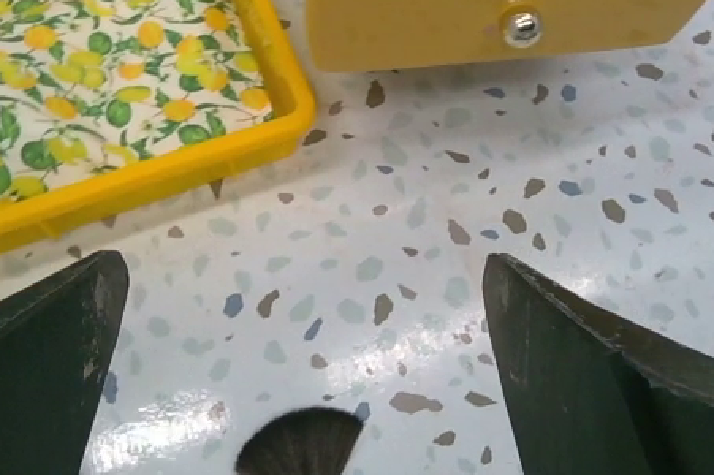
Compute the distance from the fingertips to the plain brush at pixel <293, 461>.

24.4 cm

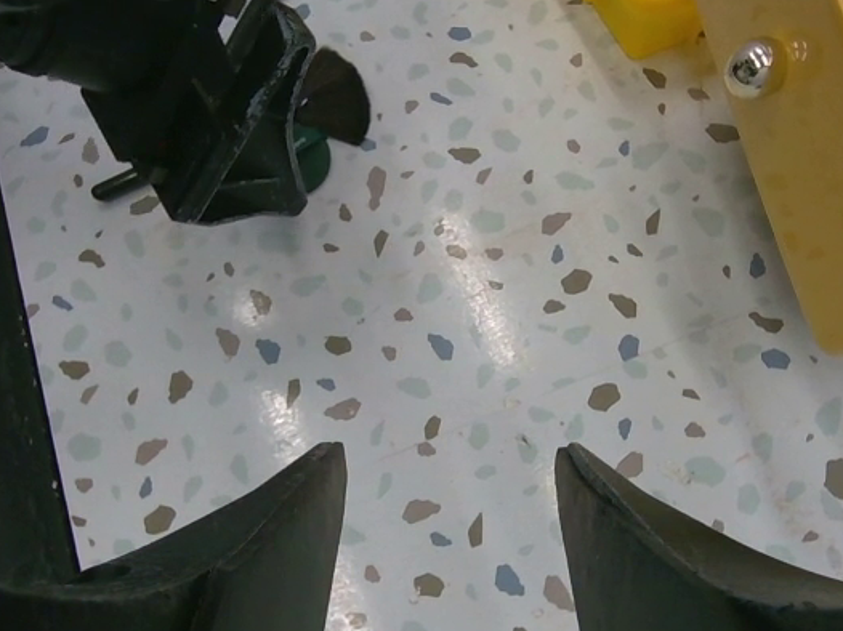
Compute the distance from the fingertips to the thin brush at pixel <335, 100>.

33.5 cm

